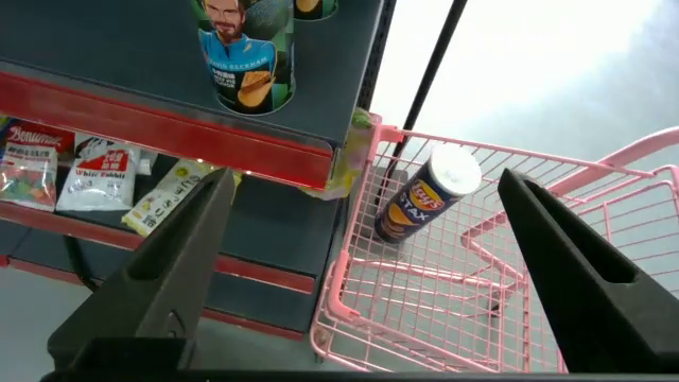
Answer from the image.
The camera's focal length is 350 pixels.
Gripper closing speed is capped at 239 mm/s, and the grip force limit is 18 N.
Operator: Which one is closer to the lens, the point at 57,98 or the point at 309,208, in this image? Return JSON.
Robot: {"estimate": "point at 57,98"}
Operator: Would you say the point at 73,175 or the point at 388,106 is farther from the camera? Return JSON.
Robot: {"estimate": "point at 388,106"}
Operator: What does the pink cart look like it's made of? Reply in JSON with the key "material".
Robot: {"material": "metal wire"}
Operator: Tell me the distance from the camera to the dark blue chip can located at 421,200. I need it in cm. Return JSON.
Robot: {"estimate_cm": 46}
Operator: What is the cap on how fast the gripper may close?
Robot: The gripper's closing speed is capped at 239 mm/s.
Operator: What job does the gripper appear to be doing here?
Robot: Moving snacks between shelf and cart
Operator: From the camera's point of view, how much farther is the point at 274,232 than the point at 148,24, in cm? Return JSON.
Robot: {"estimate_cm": 36}
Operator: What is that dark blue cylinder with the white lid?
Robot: It looks like a can of chips.
